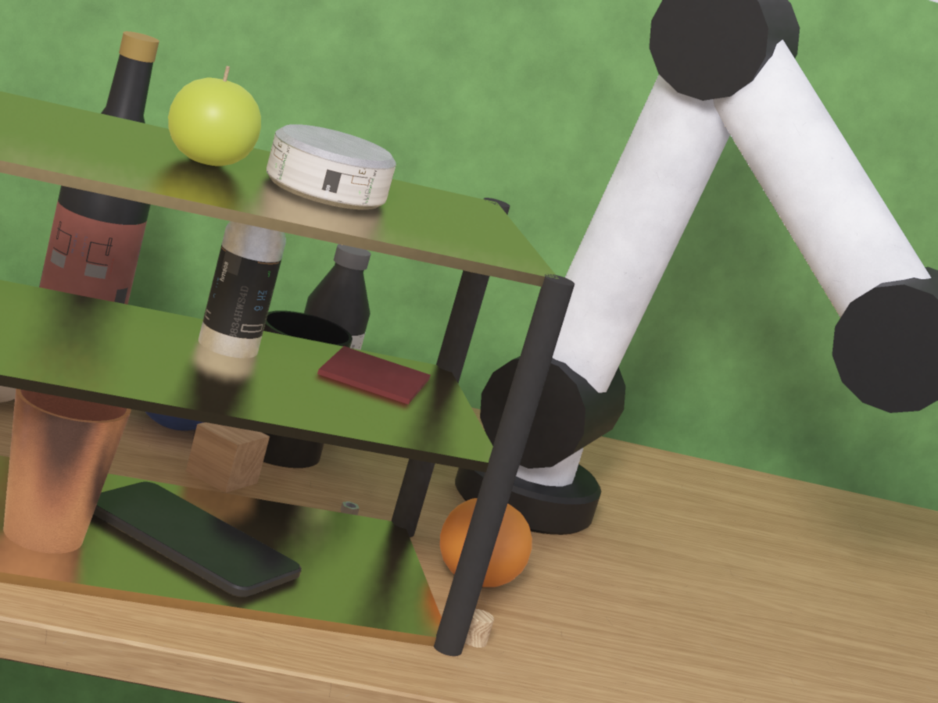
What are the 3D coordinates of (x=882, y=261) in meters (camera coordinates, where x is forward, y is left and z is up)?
(1.335, -0.306, 0.067)

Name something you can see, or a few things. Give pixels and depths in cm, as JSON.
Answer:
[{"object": "can", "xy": [331, 167], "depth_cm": 119.6}, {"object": "tile", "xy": [374, 374], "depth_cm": 132.3}]

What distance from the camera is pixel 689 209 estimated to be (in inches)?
57.52

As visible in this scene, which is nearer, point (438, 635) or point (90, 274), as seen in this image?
point (438, 635)

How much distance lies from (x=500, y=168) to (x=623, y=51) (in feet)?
0.55

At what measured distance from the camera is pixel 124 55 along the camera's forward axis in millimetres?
1476

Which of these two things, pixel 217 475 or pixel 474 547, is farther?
pixel 217 475

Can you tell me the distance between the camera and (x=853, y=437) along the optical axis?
197.0cm

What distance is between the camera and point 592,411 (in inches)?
58.84

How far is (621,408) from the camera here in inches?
61.68

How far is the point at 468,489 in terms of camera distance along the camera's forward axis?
1533 mm

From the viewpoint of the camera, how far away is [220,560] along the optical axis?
4.155 ft

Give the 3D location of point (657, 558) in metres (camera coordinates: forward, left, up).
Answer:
(1.538, -0.161, -0.177)

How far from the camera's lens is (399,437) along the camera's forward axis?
1225mm

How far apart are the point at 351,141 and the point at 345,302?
0.31 m

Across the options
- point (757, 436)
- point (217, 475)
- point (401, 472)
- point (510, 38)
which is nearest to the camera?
point (217, 475)

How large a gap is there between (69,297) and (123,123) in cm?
13.6

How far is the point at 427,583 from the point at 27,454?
31.9 cm
